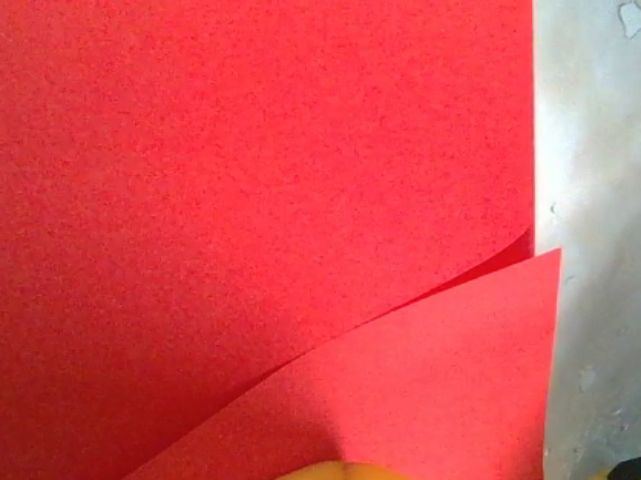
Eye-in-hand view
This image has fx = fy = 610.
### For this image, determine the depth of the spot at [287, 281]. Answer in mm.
It's about 80 mm away.

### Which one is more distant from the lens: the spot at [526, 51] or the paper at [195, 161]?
The spot at [526, 51] is farther.

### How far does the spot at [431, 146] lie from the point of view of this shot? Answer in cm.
The spot at [431, 146] sits about 9.2 cm away.

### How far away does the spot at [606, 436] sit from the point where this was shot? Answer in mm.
Roughly 146 mm from the viewpoint.

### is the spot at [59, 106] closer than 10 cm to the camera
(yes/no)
Yes

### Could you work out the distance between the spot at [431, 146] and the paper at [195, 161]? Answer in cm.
About 3.9 cm apart.

